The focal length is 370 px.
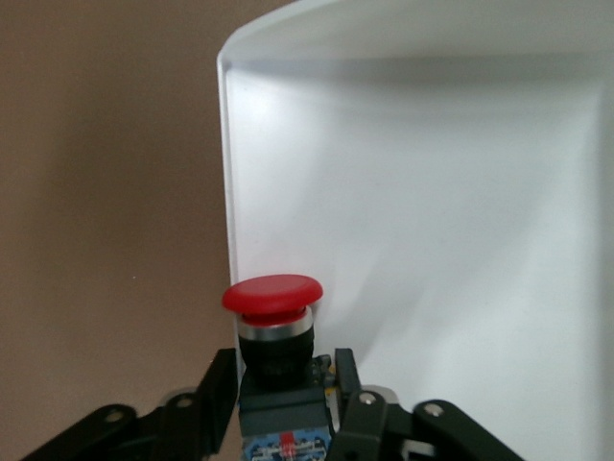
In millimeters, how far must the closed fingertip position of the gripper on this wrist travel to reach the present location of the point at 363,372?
47

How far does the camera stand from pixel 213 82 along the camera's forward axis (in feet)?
0.98

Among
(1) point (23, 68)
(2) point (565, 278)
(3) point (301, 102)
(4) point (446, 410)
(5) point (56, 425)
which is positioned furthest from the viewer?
(5) point (56, 425)

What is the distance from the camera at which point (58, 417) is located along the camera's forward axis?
314 millimetres

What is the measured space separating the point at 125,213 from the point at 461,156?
0.848 ft

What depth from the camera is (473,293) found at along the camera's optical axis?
18.7 centimetres

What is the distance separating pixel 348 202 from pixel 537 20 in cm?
11.3

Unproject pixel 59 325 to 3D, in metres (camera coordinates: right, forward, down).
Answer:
(-0.209, 0.308, 0.078)

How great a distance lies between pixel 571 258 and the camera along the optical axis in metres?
0.19

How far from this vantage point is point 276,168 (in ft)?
0.56

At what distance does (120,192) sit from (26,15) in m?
0.15

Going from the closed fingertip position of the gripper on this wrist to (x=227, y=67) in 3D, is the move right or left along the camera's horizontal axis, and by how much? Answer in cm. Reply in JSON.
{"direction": "left", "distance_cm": 2.5}

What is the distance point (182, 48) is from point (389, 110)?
0.21 metres

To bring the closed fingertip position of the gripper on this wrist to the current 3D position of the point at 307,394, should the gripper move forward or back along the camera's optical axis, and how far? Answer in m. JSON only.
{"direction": "back", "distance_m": 0.030}

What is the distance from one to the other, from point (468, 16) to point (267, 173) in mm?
107

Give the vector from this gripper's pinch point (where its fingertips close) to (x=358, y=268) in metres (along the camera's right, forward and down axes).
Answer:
(0.035, 0.017, -0.042)

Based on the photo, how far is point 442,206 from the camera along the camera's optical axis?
17.8cm

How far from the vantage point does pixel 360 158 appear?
0.17m

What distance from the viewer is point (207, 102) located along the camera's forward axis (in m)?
0.30

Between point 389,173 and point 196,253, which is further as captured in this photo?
point 196,253

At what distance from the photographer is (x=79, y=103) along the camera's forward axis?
0.29 m

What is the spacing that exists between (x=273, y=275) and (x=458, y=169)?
0.10m

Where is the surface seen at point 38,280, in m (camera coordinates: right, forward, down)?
(-0.223, 0.304, 0.040)

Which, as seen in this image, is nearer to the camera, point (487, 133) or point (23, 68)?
point (487, 133)

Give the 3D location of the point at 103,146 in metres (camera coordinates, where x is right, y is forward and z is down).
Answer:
(-0.166, 0.298, -0.069)

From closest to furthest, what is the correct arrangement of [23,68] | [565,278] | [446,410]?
[446,410]
[565,278]
[23,68]

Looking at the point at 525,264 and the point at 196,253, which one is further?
the point at 196,253
